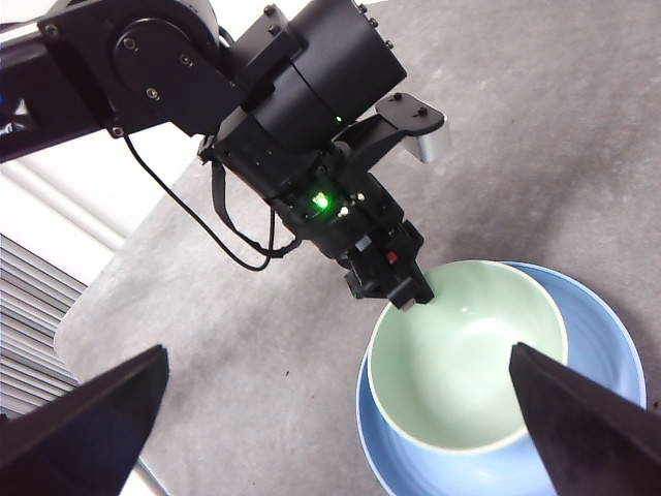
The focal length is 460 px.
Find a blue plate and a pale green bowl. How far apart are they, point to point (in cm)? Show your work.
Blue plate: at (407, 469), depth: about 33.4 cm
Pale green bowl: at (441, 388), depth: about 33.7 cm
Gap in the image plane: about 6.2 cm
Depth gap = 33.7 - 33.4 = 0.3 cm
Distance = sqrt(gap in the image plane^2 + depth gap^2) = sqrt(6.2^2 + 0.3^2) = 6.2 cm
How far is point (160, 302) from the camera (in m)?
0.639
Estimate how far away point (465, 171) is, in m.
0.488
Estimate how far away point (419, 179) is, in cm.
51.5
